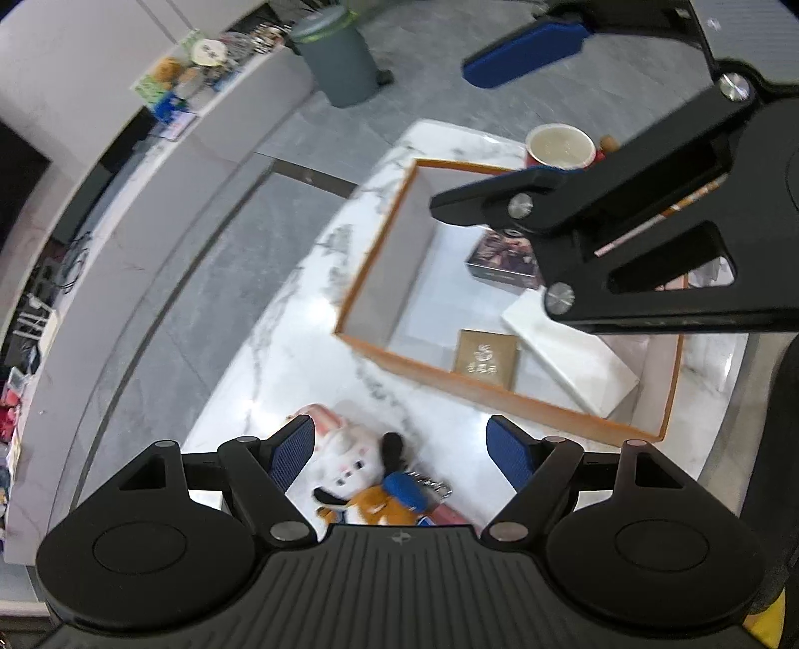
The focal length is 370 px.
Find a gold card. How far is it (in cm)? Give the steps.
Position in the image: (486, 359)
Edge pixels: (455, 353), (516, 364)
Size in the image = √((516 − 455)² + (364 − 353)²) = 62 px
Real size ≈ 5.3 cm
Distance from the camera = focal length × real size ÷ size in the image = 370 × 5.3 ÷ 62 = 31.6 cm
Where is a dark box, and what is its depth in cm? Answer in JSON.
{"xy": [499, 260], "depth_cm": 34.4}
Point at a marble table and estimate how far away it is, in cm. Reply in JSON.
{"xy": [299, 319], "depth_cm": 44.5}
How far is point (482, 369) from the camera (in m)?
0.308
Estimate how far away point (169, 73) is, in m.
1.005
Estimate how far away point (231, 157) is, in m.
1.319
